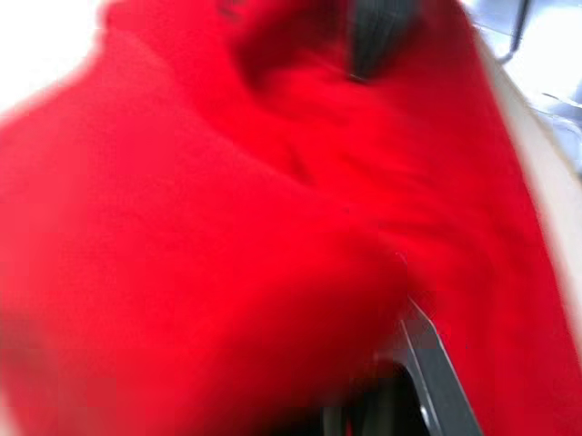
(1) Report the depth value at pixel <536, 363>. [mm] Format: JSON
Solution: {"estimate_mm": 117}
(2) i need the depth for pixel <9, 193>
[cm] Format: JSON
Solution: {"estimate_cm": 10.8}
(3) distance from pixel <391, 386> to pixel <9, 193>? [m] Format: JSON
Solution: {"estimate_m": 0.119}
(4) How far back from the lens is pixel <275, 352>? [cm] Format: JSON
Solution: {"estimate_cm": 6.2}
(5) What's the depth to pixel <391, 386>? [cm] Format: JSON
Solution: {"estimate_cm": 6.1}
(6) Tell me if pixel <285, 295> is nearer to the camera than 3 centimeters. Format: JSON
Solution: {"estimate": false}
